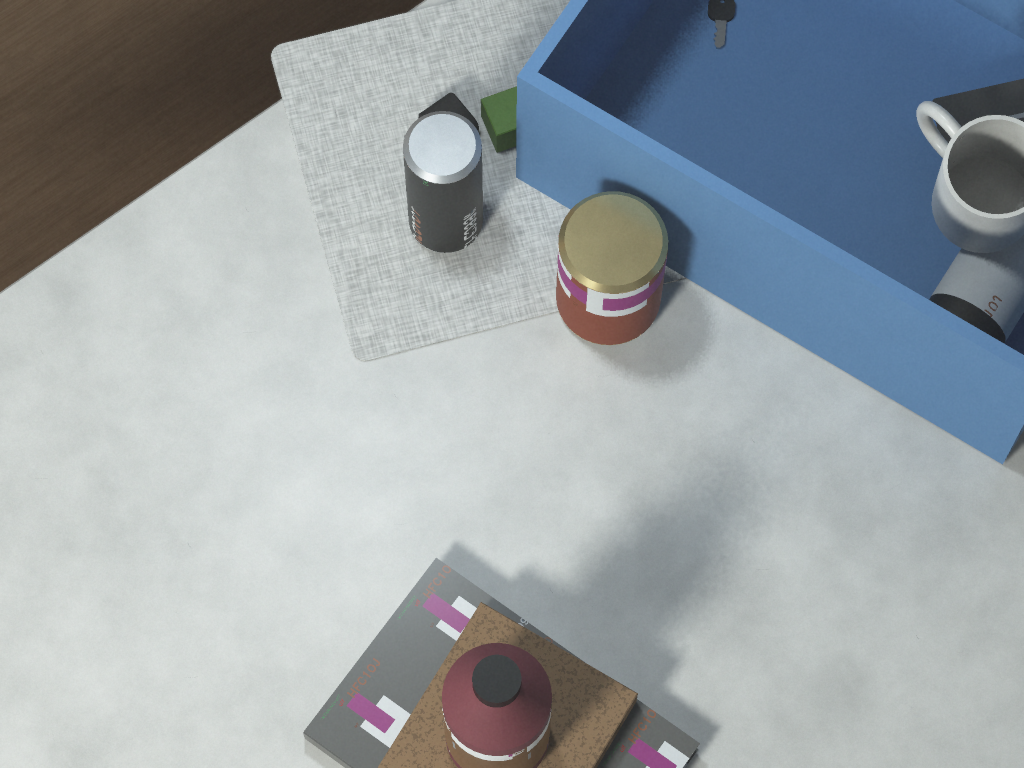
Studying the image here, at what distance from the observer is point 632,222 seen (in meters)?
1.984

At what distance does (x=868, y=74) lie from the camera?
213.7cm

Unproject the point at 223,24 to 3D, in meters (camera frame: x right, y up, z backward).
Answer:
(-0.278, 0.347, -2.844)

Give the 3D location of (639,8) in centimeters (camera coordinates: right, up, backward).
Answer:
(9.2, 27.1, -212.8)

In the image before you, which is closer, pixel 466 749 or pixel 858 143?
pixel 466 749

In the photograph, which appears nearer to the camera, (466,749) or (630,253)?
(466,749)

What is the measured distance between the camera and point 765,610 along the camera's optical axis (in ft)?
6.599

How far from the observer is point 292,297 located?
82.10 inches

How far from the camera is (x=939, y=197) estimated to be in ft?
6.515

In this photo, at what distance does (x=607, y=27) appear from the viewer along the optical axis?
2.068m

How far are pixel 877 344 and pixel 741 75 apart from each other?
0.259m

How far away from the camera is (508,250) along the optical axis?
209.5 cm

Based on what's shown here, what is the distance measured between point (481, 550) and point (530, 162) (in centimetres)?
27.6

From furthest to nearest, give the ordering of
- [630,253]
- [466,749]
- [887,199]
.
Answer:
[887,199] → [630,253] → [466,749]

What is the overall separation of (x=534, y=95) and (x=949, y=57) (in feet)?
1.163

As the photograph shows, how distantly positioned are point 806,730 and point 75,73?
1.086 metres

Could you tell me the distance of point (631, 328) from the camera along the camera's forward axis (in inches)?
80.47
